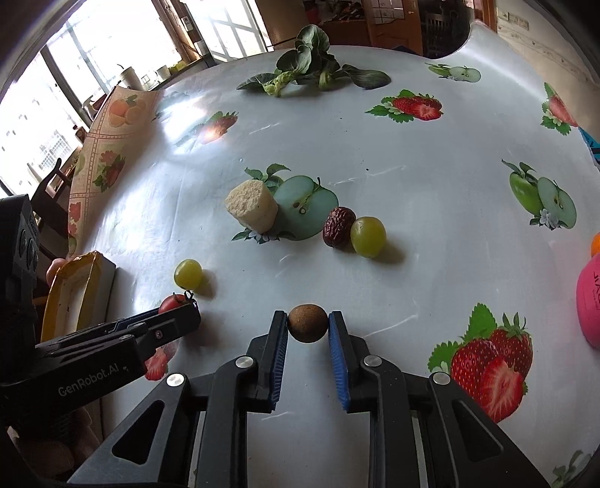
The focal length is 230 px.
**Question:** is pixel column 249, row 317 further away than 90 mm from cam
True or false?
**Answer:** true

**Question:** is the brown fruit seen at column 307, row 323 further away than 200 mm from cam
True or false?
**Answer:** false

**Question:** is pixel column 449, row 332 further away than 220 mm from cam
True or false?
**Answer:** false

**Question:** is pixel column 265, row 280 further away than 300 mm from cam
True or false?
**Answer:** false

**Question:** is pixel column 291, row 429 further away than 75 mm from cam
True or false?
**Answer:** true

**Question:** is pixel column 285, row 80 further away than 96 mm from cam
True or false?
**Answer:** true

